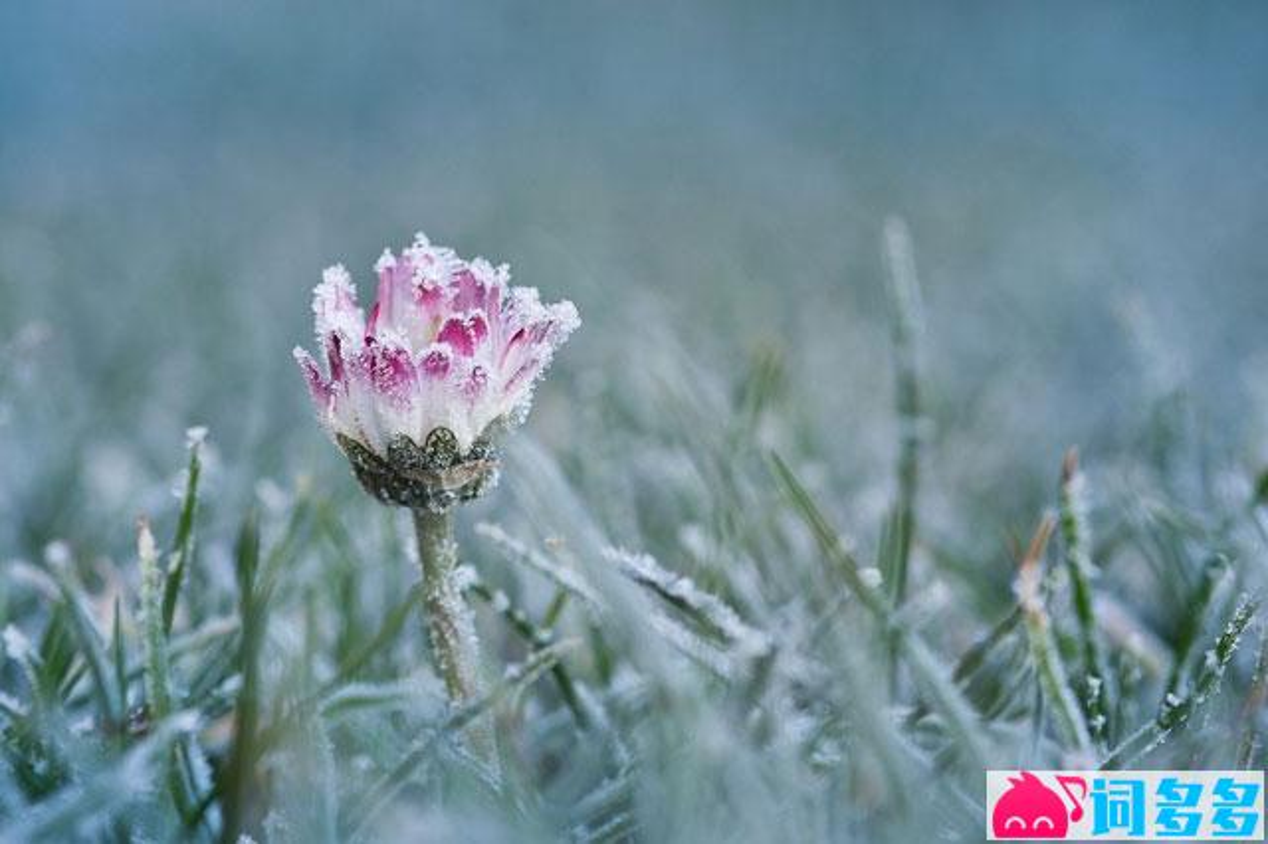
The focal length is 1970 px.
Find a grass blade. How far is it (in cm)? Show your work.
Location: (892, 627)
Opposite edges: (773, 456), (987, 757)
Apparent size = sqrt((987 - 773)^2 + (757 - 456)^2) = 369 px
Actual size ≈ 2.4 cm
Depth = focal length * actual size / apparent size = 1970 * 2.4 / 369 = 12.8 cm
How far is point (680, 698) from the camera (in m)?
0.123
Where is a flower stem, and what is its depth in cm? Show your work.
Location: (452, 625)
Opposite edges: (426, 510), (494, 779)
Apparent size = sqrt((494 - 426)^2 + (779 - 510)^2) = 277 px
Actual size ≈ 2.0 cm
Depth = focal length * actual size / apparent size = 1970 * 2.0 / 277 = 14.2 cm
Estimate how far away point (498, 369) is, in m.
0.137
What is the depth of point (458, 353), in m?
0.134
